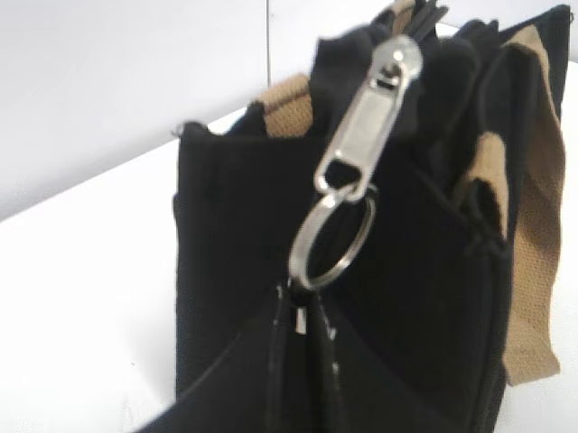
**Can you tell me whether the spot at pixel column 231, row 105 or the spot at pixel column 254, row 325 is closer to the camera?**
the spot at pixel column 254, row 325

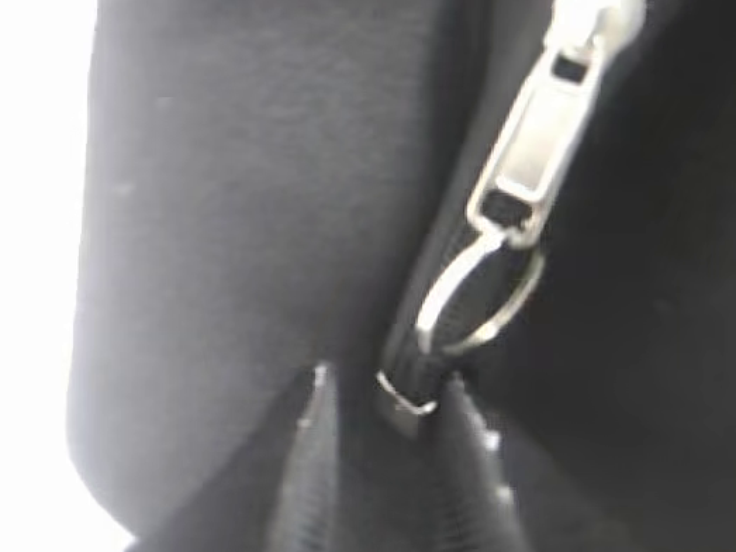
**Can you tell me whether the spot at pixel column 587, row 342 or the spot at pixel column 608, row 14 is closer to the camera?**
the spot at pixel column 608, row 14

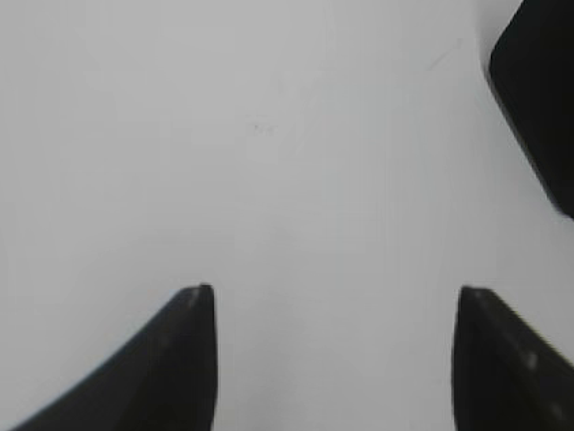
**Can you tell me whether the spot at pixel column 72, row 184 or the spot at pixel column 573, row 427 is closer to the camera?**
the spot at pixel column 573, row 427

